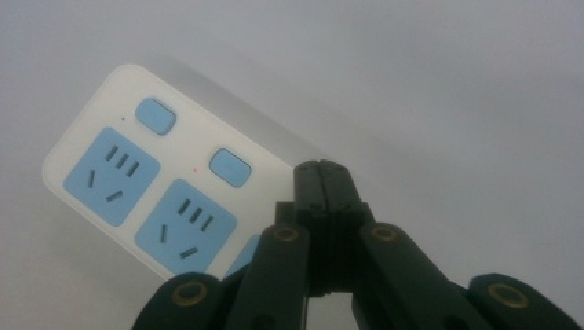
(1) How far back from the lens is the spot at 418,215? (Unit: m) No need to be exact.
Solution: 0.15 metres.
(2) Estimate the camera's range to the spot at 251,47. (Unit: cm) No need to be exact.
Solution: 17 centimetres.
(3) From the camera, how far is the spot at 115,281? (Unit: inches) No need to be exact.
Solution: 6 inches.
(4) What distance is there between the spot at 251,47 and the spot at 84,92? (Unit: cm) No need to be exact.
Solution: 10 centimetres.
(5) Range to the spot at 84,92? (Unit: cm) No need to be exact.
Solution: 17 centimetres.
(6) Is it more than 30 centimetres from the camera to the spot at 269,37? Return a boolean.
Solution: False
